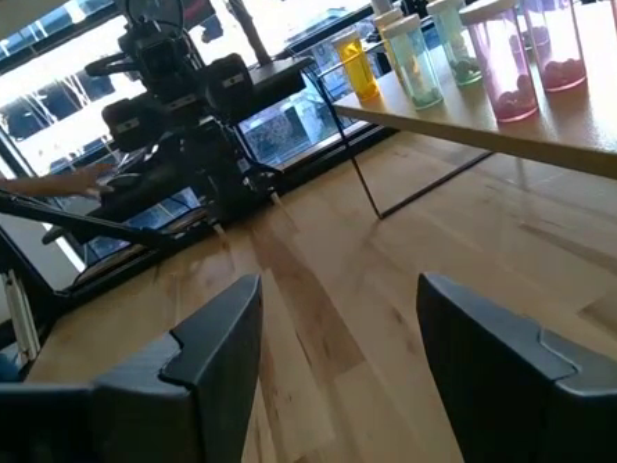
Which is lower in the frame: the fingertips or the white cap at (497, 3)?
the fingertips

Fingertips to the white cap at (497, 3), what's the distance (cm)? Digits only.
18.1

